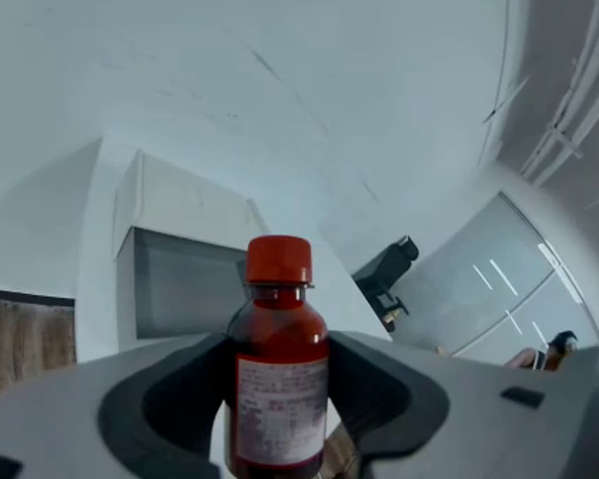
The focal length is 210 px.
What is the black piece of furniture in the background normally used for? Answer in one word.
Sitting

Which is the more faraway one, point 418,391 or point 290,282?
Point 290,282.

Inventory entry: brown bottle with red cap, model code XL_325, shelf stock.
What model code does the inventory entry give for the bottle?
The inventory entry gives the model code as XL_325.

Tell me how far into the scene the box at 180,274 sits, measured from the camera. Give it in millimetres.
261 mm.

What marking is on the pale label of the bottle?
Lines of small printed text

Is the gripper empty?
No, it's holding a bottle.

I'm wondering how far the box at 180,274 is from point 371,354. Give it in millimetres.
267 mm.

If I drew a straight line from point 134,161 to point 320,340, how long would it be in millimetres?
315 mm.

